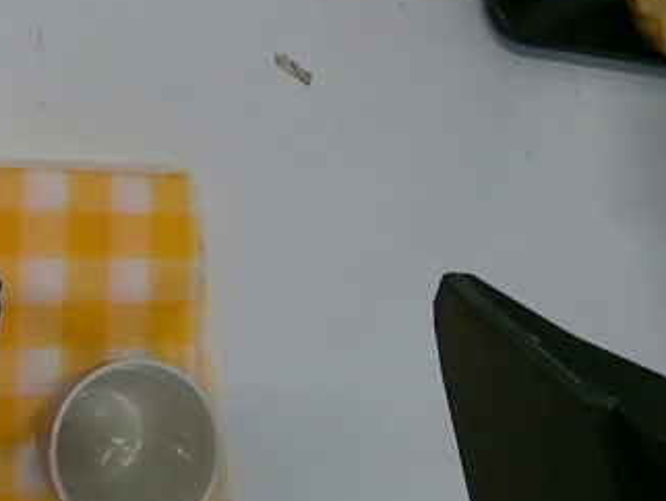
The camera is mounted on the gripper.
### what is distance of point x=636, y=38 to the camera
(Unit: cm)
73.0 centimeters

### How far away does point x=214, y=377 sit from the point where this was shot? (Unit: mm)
503 millimeters

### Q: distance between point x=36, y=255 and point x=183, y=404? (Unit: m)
0.124 meters

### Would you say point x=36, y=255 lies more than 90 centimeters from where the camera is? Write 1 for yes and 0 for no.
0

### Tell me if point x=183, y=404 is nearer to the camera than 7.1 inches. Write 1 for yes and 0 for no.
0

